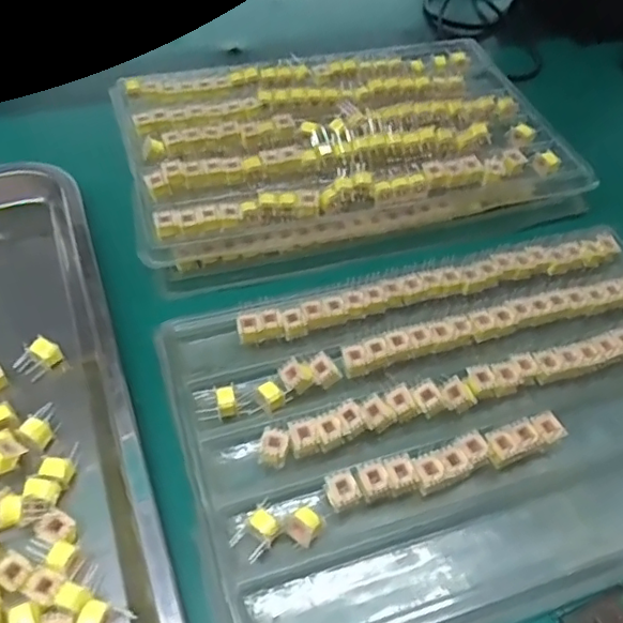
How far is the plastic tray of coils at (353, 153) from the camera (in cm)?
47.7
